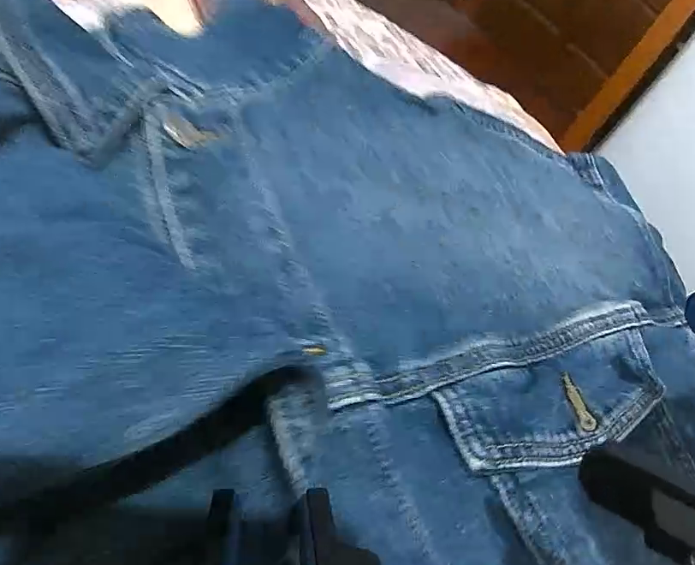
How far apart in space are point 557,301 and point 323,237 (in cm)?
11.5

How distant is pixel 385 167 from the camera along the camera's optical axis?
0.245 m

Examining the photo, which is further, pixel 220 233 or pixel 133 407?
pixel 220 233

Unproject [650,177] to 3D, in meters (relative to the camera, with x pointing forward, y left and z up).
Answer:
(1.098, -0.728, 0.277)

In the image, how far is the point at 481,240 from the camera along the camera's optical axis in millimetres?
238

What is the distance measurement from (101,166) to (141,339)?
107 mm

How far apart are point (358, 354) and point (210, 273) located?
0.056m

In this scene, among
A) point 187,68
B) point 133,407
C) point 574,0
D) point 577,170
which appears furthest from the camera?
point 574,0

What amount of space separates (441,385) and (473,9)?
2177 mm

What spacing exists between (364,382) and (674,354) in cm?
19.2

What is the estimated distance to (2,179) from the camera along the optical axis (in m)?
0.160

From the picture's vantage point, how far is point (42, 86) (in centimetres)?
16.2

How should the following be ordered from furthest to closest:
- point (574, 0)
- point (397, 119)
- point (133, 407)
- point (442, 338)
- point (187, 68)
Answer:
point (574, 0)
point (397, 119)
point (187, 68)
point (442, 338)
point (133, 407)

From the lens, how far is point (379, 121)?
10.36 inches

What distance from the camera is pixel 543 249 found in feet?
0.824

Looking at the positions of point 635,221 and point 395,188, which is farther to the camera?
point 635,221

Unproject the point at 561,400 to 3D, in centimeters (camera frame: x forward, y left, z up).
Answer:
(19.9, -8.8, -4.4)

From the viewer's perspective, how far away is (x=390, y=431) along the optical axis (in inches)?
6.38

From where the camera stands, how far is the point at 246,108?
228 mm

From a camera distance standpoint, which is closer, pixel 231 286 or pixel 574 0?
pixel 231 286

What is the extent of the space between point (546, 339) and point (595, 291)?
0.054 metres

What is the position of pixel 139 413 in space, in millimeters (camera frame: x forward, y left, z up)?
(93, 40, -25)

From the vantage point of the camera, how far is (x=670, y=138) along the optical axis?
1023 millimetres
